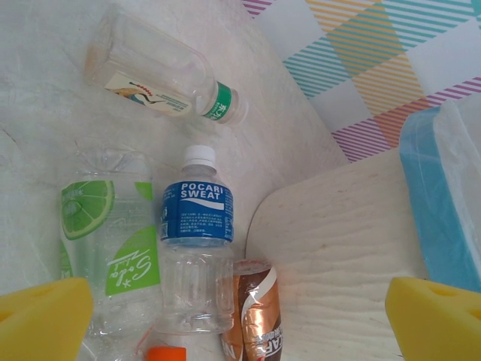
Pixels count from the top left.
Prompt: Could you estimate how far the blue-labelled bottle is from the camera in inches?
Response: Roughly 9.3 inches.

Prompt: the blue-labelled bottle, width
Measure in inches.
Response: Roughly 2.3 inches.

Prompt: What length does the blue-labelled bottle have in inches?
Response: Roughly 6.1 inches.

